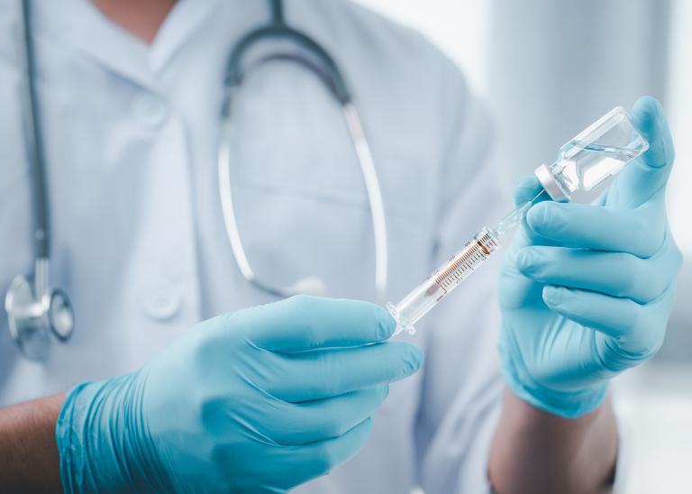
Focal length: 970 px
Query: From the image, estimate how long the syringe barrel really is. Measure in metres. Round it. Number only.
Result: 0.07
Query: I'd like to know the distance between the stethoscope chest piece seen at (37, 317) and the glass vial seen at (593, 156). Measure in metres. Round it. Number only.
Result: 0.29
Query: What's the span of the glass vial along its longest direction (metres)? Round it. Number only.
Result: 0.05
Query: I'm about to grab the stethoscope chest piece. How wide is it (metres)? Round it. Number only.
Result: 0.04
Query: Can you estimate how wide the blue latex glove seen at (237, 404) actually is (metres)? Round it. Number only.
Result: 0.08
Query: Find the depth of the stethoscope chest piece. Measure in metres. Round it. Number only.
Result: 0.49
